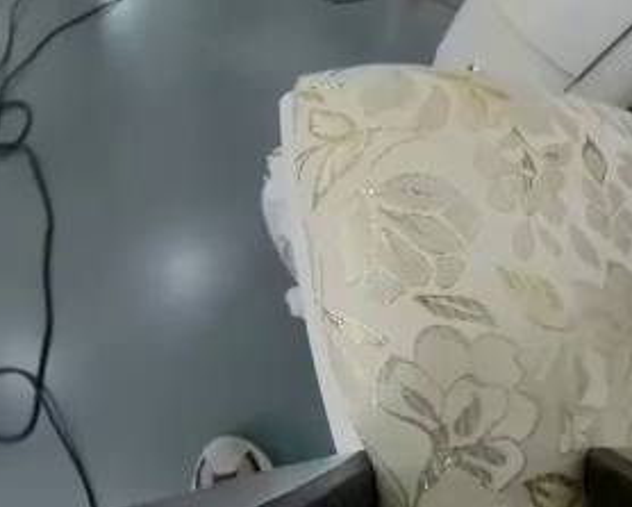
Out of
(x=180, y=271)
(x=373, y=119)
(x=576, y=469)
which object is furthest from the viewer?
(x=180, y=271)

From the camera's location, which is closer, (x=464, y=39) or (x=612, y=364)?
(x=612, y=364)

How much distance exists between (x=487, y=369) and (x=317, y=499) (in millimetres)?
49

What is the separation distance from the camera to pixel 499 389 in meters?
0.073

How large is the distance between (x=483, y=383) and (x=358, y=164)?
70 mm

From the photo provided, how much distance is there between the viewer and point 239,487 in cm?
6.4

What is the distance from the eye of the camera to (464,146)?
9.7 centimetres

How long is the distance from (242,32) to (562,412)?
0.818 metres

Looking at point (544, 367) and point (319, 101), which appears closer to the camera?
point (544, 367)

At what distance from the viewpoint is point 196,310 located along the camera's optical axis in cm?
49.8

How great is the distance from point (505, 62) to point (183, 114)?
53.3 cm

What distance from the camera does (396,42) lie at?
72.5 cm

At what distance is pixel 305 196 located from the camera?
0.343 ft

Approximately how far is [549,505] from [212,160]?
60.5cm

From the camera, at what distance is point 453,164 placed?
0.096 meters

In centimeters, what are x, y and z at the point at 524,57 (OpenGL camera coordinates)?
(28.5, 31.7, -43.1)

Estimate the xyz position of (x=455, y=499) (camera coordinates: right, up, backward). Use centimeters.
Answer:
(2.8, -6.0, -6.8)

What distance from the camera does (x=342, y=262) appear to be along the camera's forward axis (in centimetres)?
9.4

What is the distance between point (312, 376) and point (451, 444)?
16.46 inches

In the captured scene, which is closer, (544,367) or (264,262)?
(544,367)

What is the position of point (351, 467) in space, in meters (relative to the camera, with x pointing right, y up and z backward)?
(0.005, -0.048, -0.073)

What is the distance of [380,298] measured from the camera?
0.282 ft

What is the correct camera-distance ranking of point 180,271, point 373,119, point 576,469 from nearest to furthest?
point 576,469
point 373,119
point 180,271
